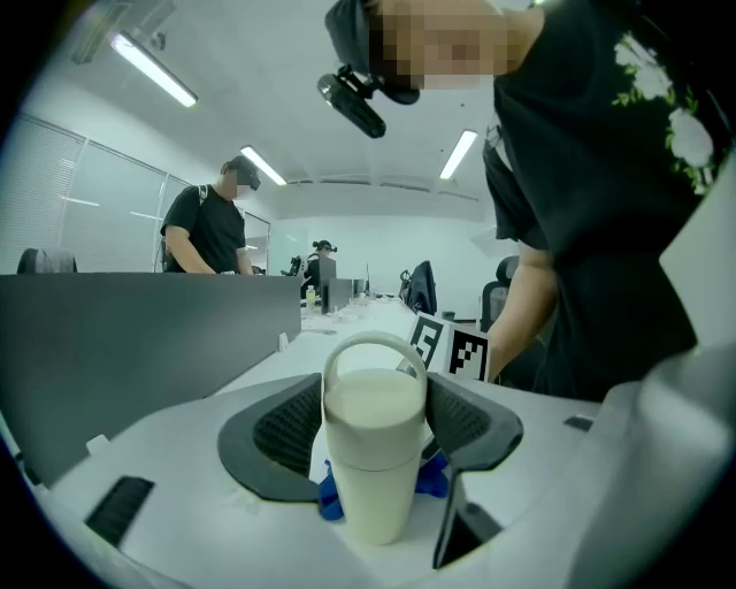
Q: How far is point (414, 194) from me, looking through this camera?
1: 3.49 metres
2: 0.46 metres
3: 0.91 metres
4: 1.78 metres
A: 1
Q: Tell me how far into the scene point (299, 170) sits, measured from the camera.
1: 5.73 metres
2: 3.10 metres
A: 2
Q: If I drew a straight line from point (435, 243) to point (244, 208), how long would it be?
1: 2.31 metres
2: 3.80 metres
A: 2
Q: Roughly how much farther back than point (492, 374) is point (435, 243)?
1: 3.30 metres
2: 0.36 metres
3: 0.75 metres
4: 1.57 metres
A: 1
